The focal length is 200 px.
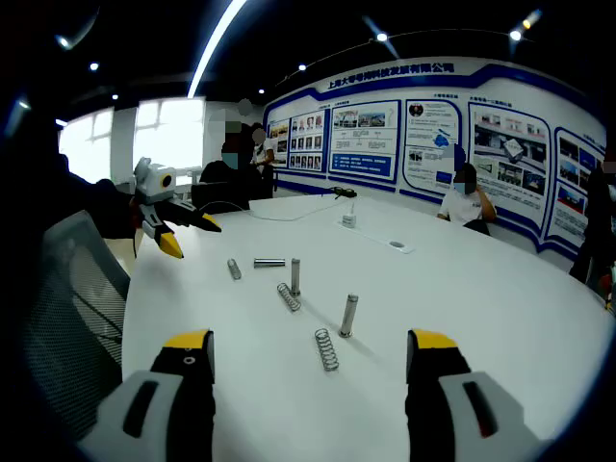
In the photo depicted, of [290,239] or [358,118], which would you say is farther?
[358,118]

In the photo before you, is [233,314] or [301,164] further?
[301,164]

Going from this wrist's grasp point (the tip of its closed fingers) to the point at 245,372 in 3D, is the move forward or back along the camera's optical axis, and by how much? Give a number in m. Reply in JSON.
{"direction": "forward", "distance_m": 0.034}

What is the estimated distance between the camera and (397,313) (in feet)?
0.84

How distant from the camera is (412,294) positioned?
0.30m

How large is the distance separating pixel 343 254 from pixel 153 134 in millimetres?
4802

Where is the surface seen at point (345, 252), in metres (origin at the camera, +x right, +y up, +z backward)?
(0.075, -0.032, -0.443)

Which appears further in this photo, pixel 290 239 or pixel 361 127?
pixel 361 127

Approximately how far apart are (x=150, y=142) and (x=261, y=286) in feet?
15.60

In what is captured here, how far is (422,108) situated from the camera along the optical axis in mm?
1642

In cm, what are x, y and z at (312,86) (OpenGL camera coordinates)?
(2.3, 270.5, -286.6)

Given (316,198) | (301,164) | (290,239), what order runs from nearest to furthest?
(290,239) < (316,198) < (301,164)

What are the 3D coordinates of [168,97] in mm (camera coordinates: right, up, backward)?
(-3129, 3096, -2801)

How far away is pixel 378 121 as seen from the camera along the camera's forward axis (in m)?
2.12

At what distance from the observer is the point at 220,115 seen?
376.2 centimetres

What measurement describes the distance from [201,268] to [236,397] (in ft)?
0.86

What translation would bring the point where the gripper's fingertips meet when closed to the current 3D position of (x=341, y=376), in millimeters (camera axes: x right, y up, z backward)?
(25, -74, -38)

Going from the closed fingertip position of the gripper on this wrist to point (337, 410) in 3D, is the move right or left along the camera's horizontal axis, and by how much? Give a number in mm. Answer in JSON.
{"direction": "right", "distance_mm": 19}

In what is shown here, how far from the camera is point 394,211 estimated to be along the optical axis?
2.991 feet

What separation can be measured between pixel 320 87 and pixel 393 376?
3707mm

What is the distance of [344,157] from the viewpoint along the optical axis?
271.8 centimetres

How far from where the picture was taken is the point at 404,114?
71.94 inches

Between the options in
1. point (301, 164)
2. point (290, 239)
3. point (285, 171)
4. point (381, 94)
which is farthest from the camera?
point (285, 171)

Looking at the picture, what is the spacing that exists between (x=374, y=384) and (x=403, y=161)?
2.36 meters

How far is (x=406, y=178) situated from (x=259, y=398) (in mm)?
2378

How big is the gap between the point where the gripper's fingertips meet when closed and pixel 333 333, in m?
0.11

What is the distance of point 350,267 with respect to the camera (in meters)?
0.38
